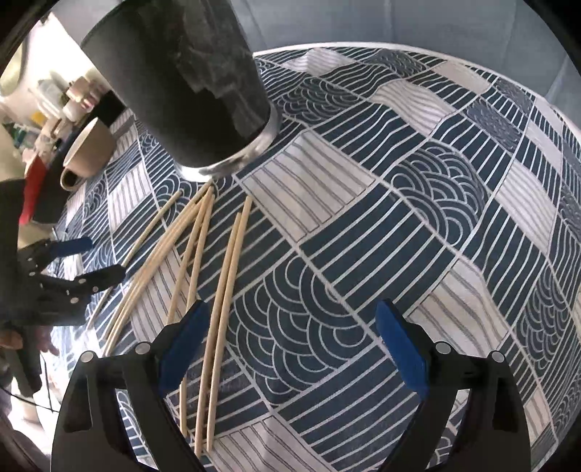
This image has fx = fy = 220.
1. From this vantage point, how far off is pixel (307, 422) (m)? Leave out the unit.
0.10
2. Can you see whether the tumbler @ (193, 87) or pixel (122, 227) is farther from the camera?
pixel (122, 227)
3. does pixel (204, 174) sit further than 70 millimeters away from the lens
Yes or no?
Yes.
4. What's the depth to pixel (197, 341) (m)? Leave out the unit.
0.09
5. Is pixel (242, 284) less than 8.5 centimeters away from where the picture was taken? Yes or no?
No.
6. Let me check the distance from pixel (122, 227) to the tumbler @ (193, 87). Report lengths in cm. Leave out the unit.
17
